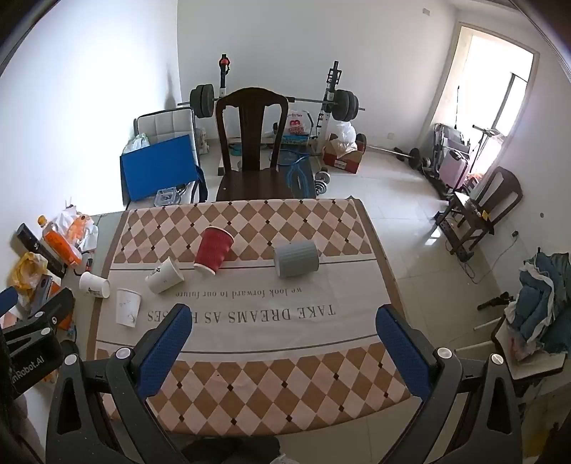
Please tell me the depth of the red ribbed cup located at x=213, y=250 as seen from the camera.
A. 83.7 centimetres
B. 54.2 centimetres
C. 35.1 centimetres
B
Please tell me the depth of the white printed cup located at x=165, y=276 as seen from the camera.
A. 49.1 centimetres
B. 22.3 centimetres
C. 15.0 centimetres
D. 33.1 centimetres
A
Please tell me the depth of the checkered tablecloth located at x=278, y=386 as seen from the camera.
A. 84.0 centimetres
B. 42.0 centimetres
B
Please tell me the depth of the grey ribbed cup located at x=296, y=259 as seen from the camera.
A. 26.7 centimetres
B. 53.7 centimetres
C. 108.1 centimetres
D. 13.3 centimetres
B
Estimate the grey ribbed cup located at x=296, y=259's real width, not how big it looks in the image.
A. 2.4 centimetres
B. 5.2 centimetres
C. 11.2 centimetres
C
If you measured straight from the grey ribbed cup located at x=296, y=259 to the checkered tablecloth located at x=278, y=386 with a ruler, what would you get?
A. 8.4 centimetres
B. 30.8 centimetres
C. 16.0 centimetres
B
